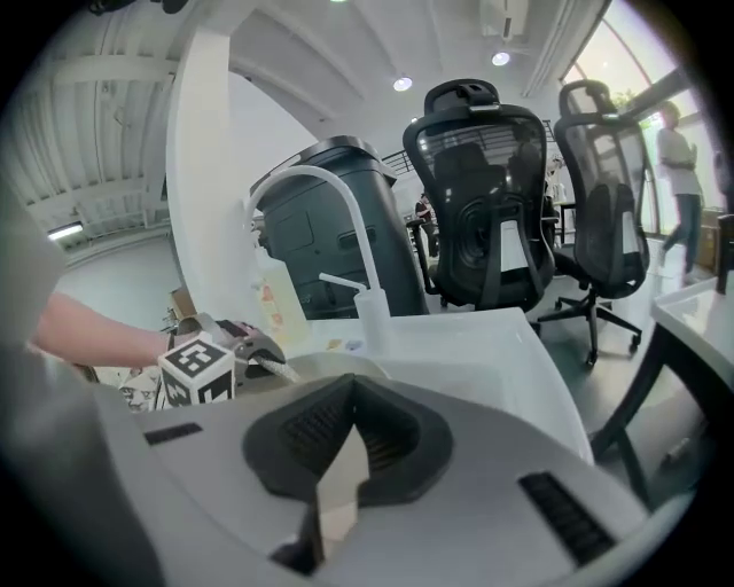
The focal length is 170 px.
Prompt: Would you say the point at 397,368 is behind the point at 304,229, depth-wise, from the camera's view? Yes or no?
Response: No

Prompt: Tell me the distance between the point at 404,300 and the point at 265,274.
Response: 437 mm

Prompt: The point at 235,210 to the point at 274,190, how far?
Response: 162 mm

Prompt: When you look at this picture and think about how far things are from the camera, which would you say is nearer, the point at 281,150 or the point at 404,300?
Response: The point at 404,300

